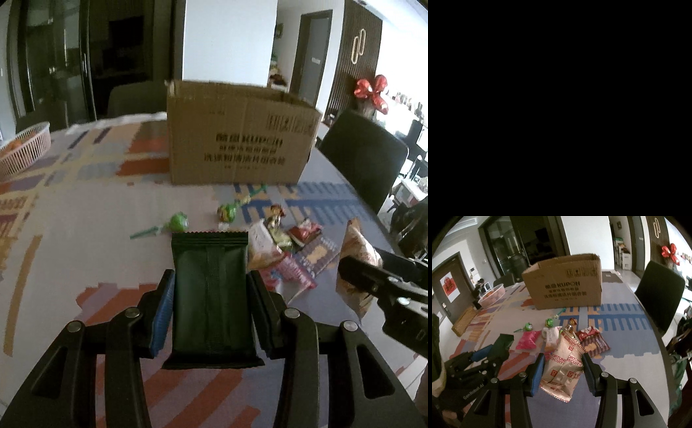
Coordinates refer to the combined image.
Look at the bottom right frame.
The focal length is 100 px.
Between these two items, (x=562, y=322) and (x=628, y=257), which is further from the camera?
(x=628, y=257)

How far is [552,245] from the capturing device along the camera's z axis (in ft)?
4.018

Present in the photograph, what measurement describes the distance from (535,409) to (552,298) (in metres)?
0.308

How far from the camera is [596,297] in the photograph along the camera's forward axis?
0.280m

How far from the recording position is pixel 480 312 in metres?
0.575

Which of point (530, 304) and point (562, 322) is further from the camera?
point (530, 304)

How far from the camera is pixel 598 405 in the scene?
5.21 inches

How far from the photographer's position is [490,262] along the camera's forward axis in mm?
1262

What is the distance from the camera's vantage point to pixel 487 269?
1.379 meters

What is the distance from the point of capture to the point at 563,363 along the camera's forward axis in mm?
102

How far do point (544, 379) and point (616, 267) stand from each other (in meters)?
3.963

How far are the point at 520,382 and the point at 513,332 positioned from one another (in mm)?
285

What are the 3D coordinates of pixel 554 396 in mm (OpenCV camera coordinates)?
(-11, 81, 101)

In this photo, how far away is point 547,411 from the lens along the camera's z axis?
0.459 feet

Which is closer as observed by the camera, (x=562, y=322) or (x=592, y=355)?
(x=592, y=355)

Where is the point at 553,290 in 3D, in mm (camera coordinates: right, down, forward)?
(-29, -113, 288)

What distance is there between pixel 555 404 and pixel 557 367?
0.371ft
